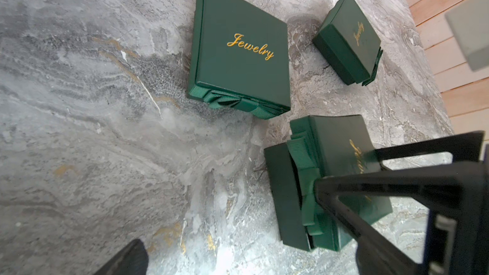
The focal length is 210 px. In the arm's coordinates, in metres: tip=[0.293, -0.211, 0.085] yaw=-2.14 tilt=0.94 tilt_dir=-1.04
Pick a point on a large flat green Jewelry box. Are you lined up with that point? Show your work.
Large flat green Jewelry box: pixel (238, 50)
Going straight down, the gripper lands at: (199, 231)
Offset right in the picture ≈ 0.009 m
Offset up in the picture ≈ 0.122 m
Picture right, in the arm's axes = (cos(yaw), sin(yaw)) = (cos(-2.14), sin(-2.14)) = (-0.539, -0.842)
Picture up, in the arm's axes = (-sin(yaw), cos(yaw)) = (0.842, -0.539)
Move = offset right × picture right + offset up × picture up = 0.009 × (-0.539, -0.842) + 0.122 × (0.842, -0.539) = (0.098, -0.073) m
Target = tip + move = (0.293, -0.211) + (0.098, -0.073) = (0.391, -0.284) m
Length of the move = √(0.098² + (-0.073)²) = 0.122 m
Lined up (within 0.02 m)? 0.122 ≥ 0.02, so no
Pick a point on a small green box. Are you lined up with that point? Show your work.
Small green box: pixel (347, 41)
Going straight down, the gripper lands at: (199, 231)
Offset right in the picture ≈ 0.154 m
Offset up in the picture ≈ 0.190 m
Picture right, in the arm's axes = (cos(yaw), sin(yaw)) = (cos(-2.14), sin(-2.14)) = (-0.539, -0.842)
Picture up, in the arm's axes = (-sin(yaw), cos(yaw)) = (0.842, -0.539)
Move = offset right × picture right + offset up × picture up = 0.154 × (-0.539, -0.842) + 0.190 × (0.842, -0.539) = (0.077, -0.232) m
Target = tip + move = (0.293, -0.211) + (0.077, -0.232) = (0.370, -0.443) m
Length of the move = √(0.077² + (-0.232)²) = 0.244 m
Lined up (within 0.02 m)? 0.244 ≥ 0.02, so no
